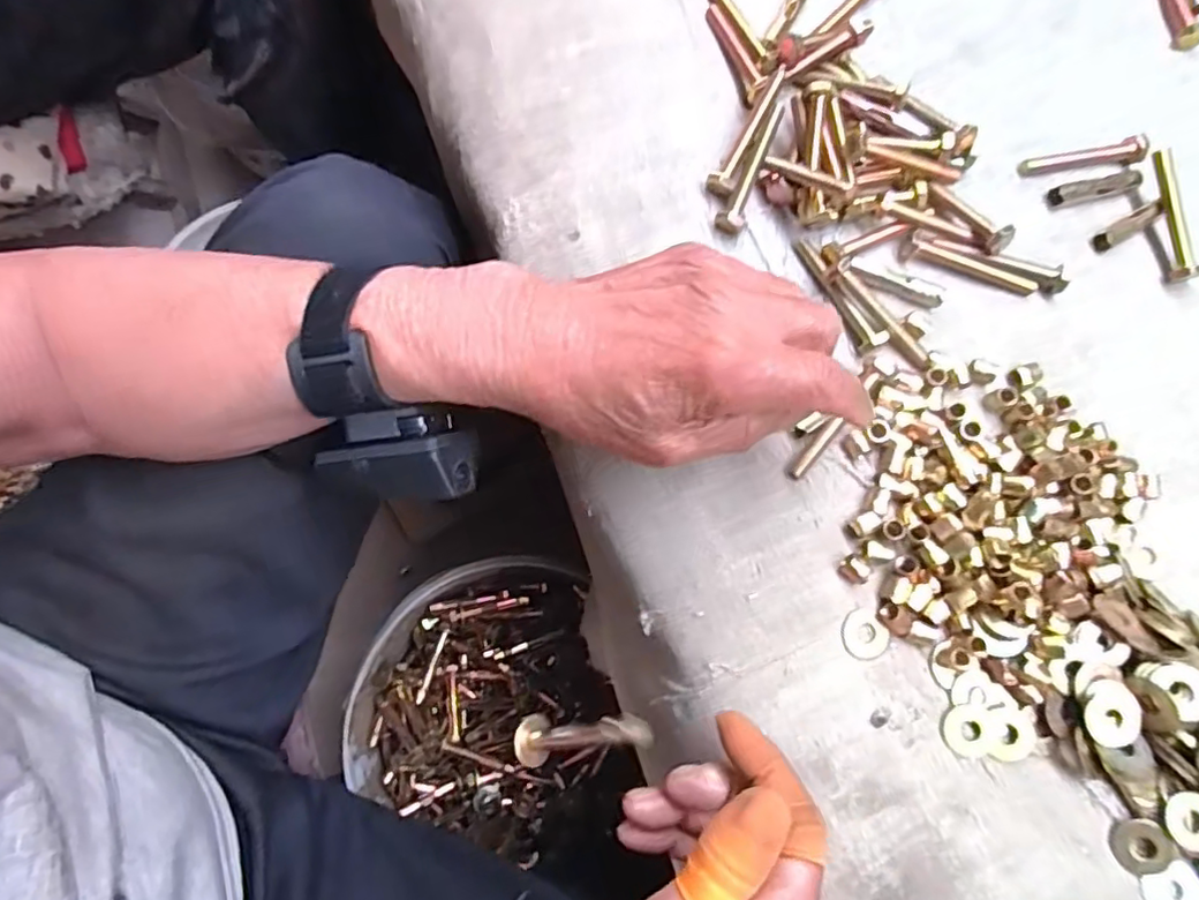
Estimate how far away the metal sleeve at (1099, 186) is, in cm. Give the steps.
Opposite edges: (1045, 201), (1142, 176)
Real size ≈ 5.0 cm
Size in pixels = √((1142 - 1045)² + (201 - 176)²) = 100 px
Focal length ≈ 680 px
Distance = focal length × real size / size in pixels = 680 × 5.0 / 100 = 34.0 cm
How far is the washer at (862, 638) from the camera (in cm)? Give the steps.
Opposite edges: (865, 608), (865, 661)
Real size ≈ 2.3 cm
Size in pixels = 661 - 608 = 53 px
Distance = focal length × real size / size in pixels = 680 × 2.3 / 53 = 29.5 cm
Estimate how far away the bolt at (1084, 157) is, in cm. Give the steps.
Opposite edges: (1018, 175), (1149, 146)
Real size ≈ 6.7 cm
Size in pixels = √((1149 - 1018)² + (175 - 146)²) = 134 px
Distance = focal length × real size / size in pixels = 680 × 6.7 / 134 = 34.0 cm
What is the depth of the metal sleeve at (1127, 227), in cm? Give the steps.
Opposite edges: (1092, 249), (1161, 206)
Real size ≈ 4.0 cm
Size in pixels = √((1161 - 1092)² + (249 - 206)²) = 81 px
Distance = focal length × real size / size in pixels = 680 × 4.0 / 81 = 33.6 cm
